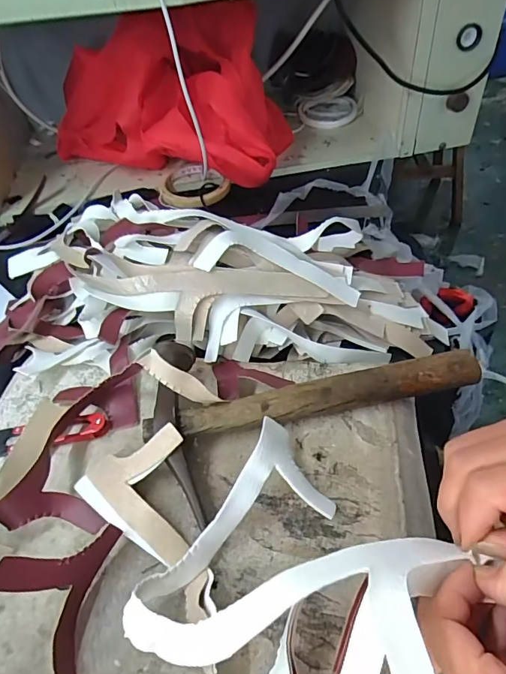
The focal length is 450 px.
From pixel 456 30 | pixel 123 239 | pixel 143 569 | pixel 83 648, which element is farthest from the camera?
pixel 456 30

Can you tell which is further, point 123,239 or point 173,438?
point 123,239

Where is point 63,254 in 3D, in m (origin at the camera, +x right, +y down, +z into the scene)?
(-0.174, -0.076, 0.416)

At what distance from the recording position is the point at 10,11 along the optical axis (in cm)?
44.1

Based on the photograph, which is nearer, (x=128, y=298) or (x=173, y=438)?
(x=173, y=438)

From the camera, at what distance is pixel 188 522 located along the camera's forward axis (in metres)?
0.277

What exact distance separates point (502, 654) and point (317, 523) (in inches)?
4.10

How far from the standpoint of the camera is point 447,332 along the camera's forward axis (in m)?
0.442

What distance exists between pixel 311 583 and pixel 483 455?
9.8 cm

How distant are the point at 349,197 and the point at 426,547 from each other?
0.437 m

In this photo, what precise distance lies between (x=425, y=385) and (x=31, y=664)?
0.282 m

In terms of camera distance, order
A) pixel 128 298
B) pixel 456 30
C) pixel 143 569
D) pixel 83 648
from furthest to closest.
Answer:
pixel 456 30 > pixel 128 298 > pixel 143 569 > pixel 83 648

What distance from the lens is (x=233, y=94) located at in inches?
20.36

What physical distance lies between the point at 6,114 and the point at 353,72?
544 mm

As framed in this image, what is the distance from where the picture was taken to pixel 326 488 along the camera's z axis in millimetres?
282

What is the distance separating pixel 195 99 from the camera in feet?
1.823

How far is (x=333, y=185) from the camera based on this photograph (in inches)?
22.14

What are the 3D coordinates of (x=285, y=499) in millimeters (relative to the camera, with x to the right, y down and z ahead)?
(20, 101, 280)

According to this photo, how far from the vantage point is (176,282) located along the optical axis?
0.357 metres

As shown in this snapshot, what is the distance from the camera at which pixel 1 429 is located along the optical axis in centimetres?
33.6

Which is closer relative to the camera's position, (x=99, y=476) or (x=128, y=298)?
(x=99, y=476)

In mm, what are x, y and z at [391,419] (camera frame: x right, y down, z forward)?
(97, 58, 316)

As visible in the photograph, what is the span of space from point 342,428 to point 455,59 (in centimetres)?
49.6
